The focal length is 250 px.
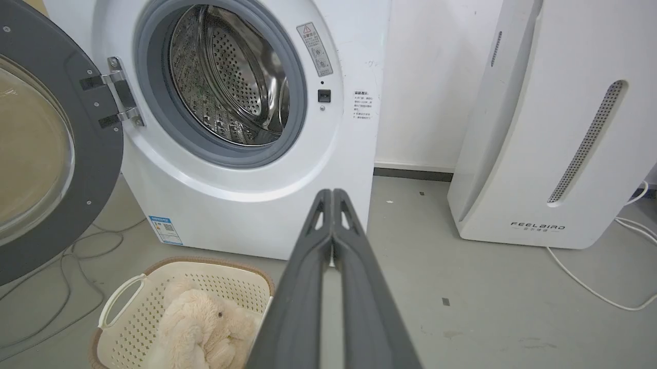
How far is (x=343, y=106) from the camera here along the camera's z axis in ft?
1.40

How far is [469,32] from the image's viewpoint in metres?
0.74

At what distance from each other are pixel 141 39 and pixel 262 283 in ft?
1.68

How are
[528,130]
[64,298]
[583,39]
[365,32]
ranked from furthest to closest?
[64,298]
[528,130]
[583,39]
[365,32]

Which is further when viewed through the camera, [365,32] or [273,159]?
[273,159]

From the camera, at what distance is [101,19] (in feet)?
1.41

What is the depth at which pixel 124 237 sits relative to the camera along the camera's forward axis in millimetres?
830

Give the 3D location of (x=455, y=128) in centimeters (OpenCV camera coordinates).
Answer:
(46.1, -19.1, 91.2)

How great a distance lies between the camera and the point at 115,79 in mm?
476

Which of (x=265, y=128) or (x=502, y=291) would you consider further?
(x=265, y=128)

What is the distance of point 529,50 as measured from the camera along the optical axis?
19.40 inches

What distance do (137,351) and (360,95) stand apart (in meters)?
0.65

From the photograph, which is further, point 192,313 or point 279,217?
point 279,217

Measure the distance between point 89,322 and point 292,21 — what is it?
82.3 centimetres

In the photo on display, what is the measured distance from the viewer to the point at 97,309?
2.035 feet

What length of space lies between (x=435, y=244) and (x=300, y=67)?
655mm

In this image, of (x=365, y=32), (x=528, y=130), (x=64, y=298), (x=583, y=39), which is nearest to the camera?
(x=365, y=32)

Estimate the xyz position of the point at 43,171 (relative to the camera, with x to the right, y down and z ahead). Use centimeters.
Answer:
(-47.8, -1.6, 40.5)

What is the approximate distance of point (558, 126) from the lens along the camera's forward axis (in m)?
0.53

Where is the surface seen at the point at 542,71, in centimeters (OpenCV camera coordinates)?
(42.0, -21.4, 47.9)

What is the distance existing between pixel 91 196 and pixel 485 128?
0.89 m

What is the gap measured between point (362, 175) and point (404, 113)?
522 mm

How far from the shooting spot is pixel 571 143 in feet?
1.78
